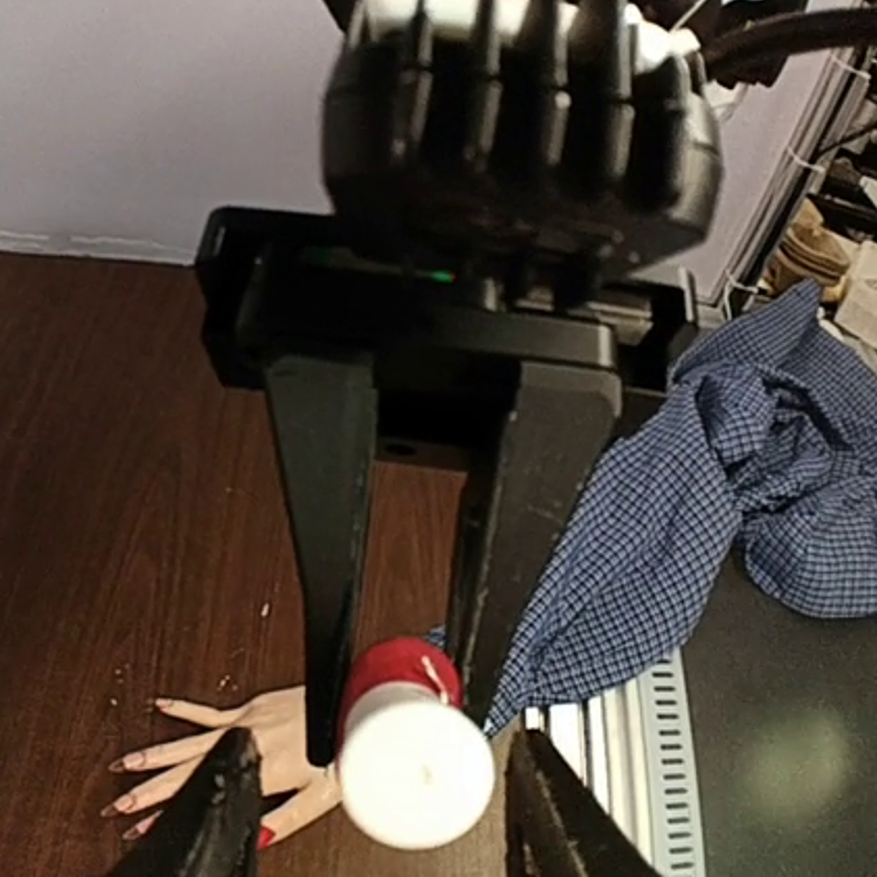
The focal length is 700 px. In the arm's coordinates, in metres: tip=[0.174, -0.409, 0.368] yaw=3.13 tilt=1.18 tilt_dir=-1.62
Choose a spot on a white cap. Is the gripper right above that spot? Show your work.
White cap: pixel (416, 772)
Spot straight below the gripper: (386, 762)
Offset right in the image: about 0.000 m
Offset up in the image: about -0.010 m
Image right, in the arm's axes = (cos(yaw), sin(yaw)) = (cos(3.13), sin(3.13)) = (-1.000, 0.012)
Image up, in the arm's axes = (-sin(yaw), cos(yaw)) = (-0.012, -1.000)
Move = offset right * image right + offset up * image up = 0.000 * (-1.000, 0.012) + (-0.010) * (-0.012, -1.000) = (0.000, 0.010) m
Target = tip + move = (0.174, -0.409) + (0.000, 0.010) = (0.174, -0.399) m
Distance to move = sqrt(0.000^2 + 0.010^2) = 0.010 m
Lined up (within 0.02 m)? 0.010 < 0.02, so yes
